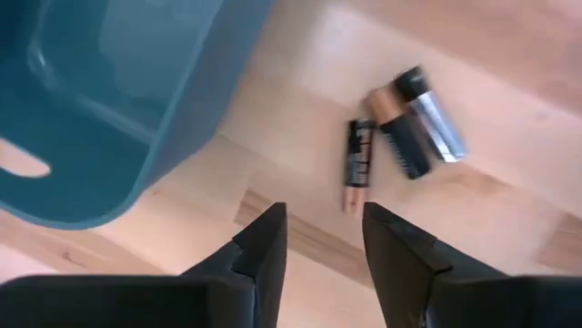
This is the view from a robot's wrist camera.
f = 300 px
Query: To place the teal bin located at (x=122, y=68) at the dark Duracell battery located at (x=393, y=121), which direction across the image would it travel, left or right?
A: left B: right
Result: B
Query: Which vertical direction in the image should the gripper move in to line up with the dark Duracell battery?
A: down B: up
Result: B
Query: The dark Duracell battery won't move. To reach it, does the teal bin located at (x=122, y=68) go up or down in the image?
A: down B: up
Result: A
